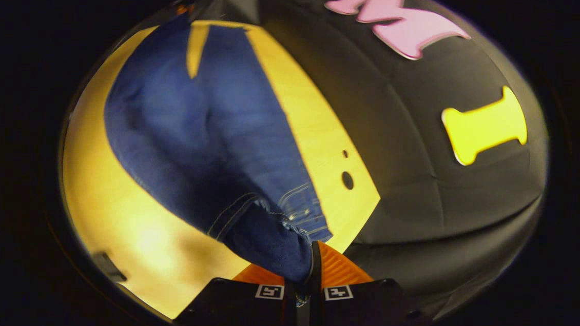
Which one is less deep in the scene, point (383, 72) or point (392, 204)?
A: point (392, 204) B: point (383, 72)

B

Under 20 centimetres from the camera, point (351, 236)?
A: No B: Yes

A

i need the depth for point (417, 210)
A: 75.6 centimetres B: 38.3 centimetres C: 19.4 centimetres

B

Tell me the distance between the camera and point (297, 59).
A: 81.1 centimetres B: 144.1 centimetres C: 255.9 centimetres D: 45.7 centimetres

D

Work out whether point (332, 227) or point (293, 47) is the more distant one.
A: point (293, 47) B: point (332, 227)

A

